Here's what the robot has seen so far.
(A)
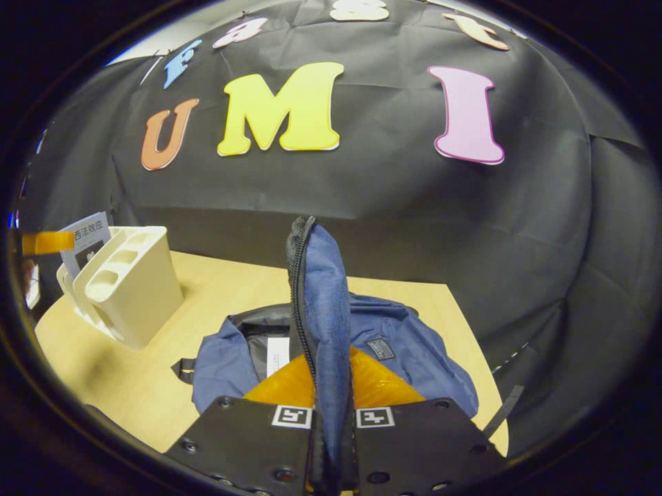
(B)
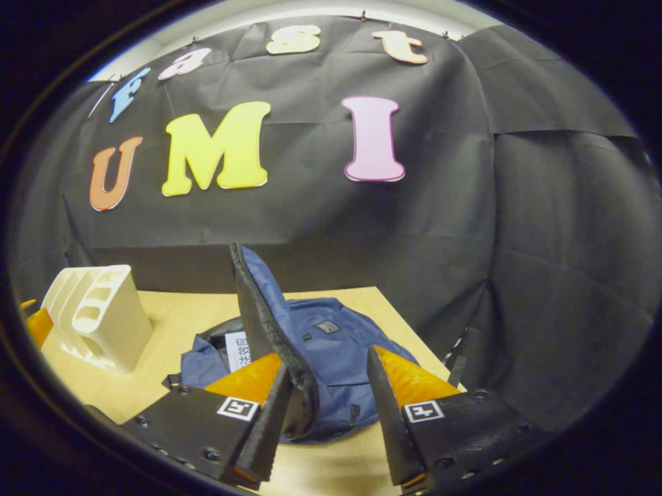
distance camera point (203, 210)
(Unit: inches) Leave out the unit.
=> 22.6
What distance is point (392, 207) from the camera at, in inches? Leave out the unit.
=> 23.5
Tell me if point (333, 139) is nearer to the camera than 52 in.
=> Yes.
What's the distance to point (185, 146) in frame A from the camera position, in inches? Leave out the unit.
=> 21.7
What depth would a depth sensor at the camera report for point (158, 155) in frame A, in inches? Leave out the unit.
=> 23.4
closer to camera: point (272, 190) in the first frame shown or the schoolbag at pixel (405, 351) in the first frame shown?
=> schoolbag at pixel (405, 351) in the first frame shown
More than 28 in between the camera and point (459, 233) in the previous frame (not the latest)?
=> No.
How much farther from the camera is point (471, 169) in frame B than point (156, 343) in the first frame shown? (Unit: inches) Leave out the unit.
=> 10.8
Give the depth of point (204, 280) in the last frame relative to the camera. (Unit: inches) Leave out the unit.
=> 24.4
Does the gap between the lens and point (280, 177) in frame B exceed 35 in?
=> No.
